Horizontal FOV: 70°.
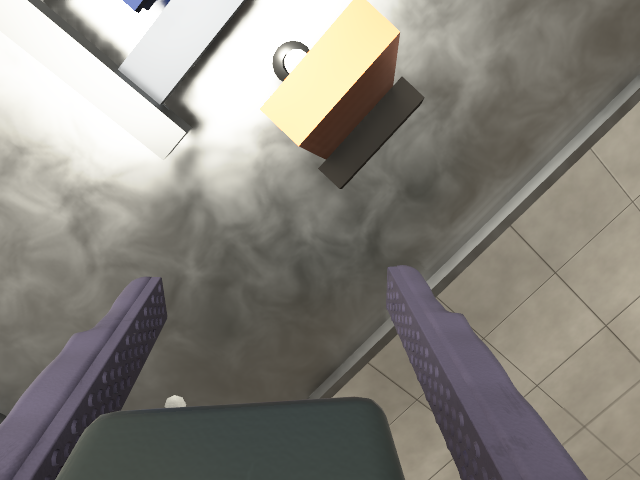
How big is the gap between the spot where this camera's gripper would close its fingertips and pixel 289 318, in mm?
392

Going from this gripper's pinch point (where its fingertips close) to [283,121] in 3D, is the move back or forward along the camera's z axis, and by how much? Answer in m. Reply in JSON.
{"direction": "forward", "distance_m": 0.085}

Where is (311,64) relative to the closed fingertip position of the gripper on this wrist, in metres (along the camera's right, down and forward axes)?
(0.011, -0.114, 0.080)

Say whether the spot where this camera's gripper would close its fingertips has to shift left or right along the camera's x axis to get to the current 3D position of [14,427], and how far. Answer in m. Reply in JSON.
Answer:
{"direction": "left", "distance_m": 0.045}

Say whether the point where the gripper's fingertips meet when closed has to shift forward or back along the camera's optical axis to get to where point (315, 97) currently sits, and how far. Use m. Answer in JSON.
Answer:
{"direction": "forward", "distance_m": 0.082}

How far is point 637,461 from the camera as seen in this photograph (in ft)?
6.70

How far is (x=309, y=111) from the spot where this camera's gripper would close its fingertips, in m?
0.12

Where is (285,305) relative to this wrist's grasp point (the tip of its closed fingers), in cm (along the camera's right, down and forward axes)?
(-2.6, 5.9, 37.7)

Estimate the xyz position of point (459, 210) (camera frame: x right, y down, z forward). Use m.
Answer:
(0.163, -0.034, 0.529)

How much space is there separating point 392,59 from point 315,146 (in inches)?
2.79

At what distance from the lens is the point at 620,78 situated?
19.65 inches

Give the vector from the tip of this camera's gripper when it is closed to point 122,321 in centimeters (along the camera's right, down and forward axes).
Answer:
(-4.1, 0.4, -3.6)

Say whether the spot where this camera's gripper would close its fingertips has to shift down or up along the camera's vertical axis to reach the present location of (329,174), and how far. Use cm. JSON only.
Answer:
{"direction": "up", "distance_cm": 7.4}

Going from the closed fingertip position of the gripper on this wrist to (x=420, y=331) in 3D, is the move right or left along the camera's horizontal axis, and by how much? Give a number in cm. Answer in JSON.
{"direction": "right", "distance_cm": 4.3}

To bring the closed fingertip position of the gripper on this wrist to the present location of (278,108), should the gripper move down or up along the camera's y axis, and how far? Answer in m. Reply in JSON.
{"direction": "up", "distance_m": 0.092}

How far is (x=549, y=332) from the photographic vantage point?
173.0 centimetres

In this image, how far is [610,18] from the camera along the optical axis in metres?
0.47

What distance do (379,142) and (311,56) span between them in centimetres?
13.9

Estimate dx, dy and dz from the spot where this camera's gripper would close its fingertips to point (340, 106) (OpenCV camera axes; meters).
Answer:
(0.027, -0.096, 0.095)
